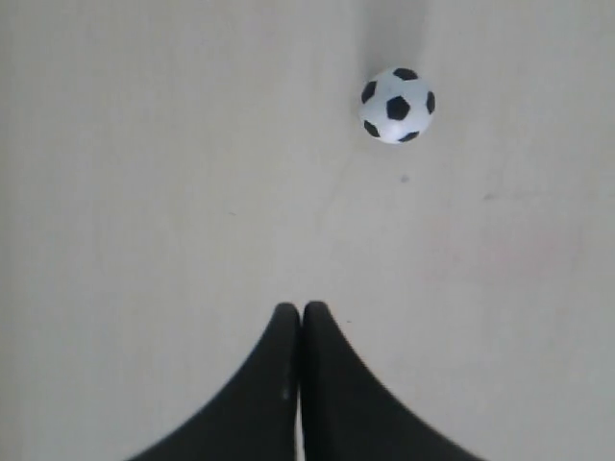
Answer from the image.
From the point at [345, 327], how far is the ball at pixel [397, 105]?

About 12.9 cm

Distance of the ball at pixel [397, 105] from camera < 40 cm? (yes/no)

Yes

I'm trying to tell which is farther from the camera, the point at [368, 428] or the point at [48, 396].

The point at [48, 396]

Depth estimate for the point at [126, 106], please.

About 22.4 cm

